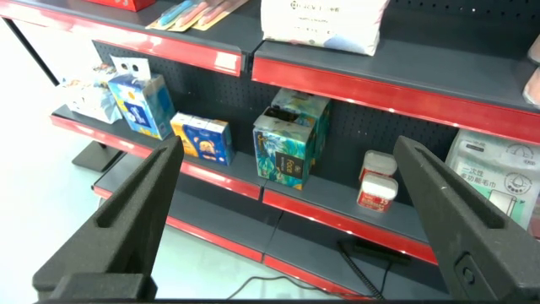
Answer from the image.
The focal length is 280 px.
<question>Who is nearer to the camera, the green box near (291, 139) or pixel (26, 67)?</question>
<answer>The green box near (291, 139).</answer>
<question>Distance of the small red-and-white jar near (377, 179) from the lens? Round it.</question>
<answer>67 cm.</answer>
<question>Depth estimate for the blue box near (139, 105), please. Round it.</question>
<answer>76 cm.</answer>
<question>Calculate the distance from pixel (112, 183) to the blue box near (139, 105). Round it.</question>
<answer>52 cm.</answer>
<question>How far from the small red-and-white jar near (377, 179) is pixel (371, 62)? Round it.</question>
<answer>32 cm.</answer>
